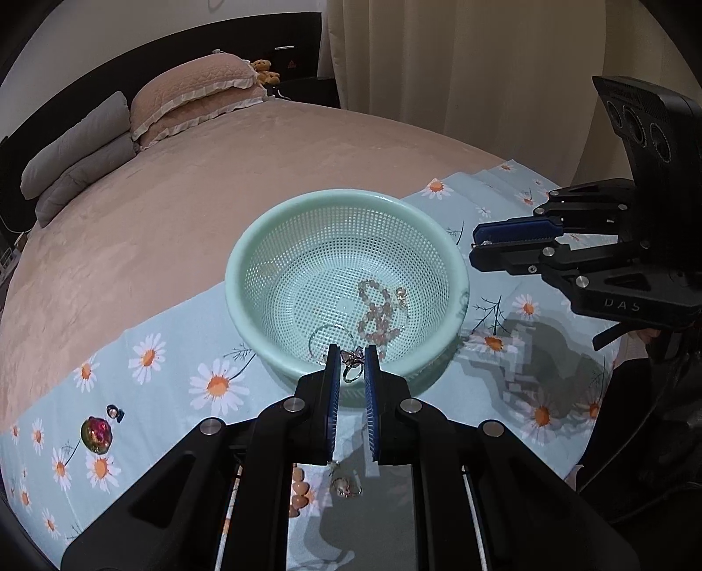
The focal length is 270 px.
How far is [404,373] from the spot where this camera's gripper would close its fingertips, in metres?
0.059

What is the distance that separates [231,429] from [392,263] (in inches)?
10.72

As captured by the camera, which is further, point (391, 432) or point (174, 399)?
point (174, 399)

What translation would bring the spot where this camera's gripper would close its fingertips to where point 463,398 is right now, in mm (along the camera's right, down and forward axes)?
(105, 68, 86)

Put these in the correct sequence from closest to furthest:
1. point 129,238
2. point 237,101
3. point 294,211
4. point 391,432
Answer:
point 391,432 < point 294,211 < point 129,238 < point 237,101

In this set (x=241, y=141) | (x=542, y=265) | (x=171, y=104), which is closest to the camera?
(x=542, y=265)

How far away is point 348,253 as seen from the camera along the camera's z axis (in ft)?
1.083

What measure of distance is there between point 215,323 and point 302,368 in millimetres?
155

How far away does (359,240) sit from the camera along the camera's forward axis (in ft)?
1.063

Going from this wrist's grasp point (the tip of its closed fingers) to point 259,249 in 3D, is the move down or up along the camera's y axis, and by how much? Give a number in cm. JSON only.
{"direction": "up", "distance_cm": 7.1}

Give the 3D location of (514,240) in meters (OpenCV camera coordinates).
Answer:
(0.102, -0.028, 0.144)

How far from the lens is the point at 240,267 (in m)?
0.222

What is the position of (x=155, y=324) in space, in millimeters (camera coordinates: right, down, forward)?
(-232, 47, 261)

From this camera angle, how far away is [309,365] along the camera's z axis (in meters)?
0.172

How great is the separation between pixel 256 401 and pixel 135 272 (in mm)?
293

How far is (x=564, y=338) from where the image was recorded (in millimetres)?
248

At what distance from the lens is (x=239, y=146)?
62.0cm

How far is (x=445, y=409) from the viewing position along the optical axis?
0.212 metres

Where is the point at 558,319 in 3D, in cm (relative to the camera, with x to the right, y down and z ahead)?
(26.2, 4.2, 26.3)

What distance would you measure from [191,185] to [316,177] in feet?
0.953

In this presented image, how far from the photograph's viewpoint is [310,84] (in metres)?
1.315

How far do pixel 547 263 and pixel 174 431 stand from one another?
12.41 inches

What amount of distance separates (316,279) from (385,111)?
4.648 feet

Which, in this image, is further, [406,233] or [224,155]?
[224,155]

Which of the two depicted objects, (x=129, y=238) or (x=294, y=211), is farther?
(x=129, y=238)

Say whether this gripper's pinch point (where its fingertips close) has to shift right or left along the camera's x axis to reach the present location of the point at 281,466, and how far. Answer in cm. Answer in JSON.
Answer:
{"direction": "left", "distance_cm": 1.6}

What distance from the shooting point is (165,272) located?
321 mm
